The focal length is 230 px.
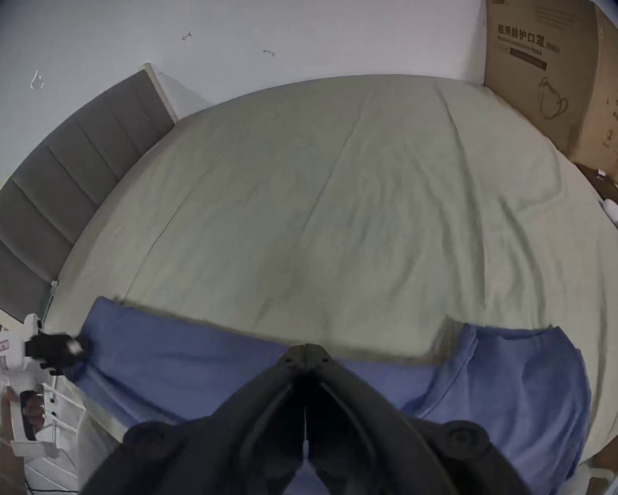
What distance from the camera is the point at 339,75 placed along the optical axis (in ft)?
2.496

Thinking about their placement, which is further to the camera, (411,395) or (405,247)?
(405,247)

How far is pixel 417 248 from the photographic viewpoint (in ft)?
0.769

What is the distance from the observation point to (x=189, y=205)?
378 mm

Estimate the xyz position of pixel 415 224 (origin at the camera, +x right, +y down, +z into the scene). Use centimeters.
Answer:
(13.0, -2.8, 25.3)

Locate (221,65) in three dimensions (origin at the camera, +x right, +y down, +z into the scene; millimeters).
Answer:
(-383, -814, 741)

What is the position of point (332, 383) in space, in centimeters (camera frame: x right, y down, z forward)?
(0.8, 4.6, 6.8)

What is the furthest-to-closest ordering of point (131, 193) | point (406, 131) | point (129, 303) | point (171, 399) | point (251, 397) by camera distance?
point (131, 193)
point (406, 131)
point (129, 303)
point (171, 399)
point (251, 397)

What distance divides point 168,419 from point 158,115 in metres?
1.198

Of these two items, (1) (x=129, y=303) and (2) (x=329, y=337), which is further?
(1) (x=129, y=303)

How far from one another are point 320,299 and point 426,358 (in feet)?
0.389

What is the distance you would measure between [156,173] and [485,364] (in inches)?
30.46

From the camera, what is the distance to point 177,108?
905 mm

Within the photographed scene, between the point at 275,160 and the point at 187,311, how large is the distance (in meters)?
0.299

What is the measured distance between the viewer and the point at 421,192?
0.282 meters

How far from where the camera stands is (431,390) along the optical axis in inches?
5.27

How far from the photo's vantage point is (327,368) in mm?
78

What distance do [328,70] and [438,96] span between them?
19.02 inches

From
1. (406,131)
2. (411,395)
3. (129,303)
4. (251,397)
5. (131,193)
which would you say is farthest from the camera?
(131,193)

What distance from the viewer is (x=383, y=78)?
659 millimetres

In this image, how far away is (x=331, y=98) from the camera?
0.566 m

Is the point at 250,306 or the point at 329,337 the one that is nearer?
the point at 329,337

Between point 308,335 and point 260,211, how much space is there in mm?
192
